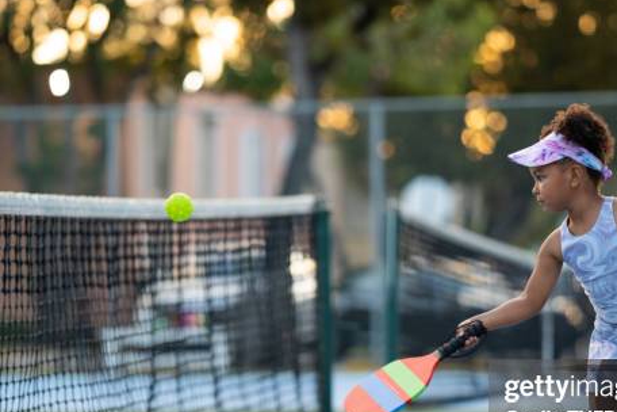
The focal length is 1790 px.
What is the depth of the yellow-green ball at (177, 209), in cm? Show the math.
Endpoints: (179, 192), (179, 223)
True size: about 15.5 cm
Size in pixels = 223 - 192 = 31 px
Distance from the camera = focal length * true size / size in pixels = 1790 * 15.5 / 31 = 895.0 cm
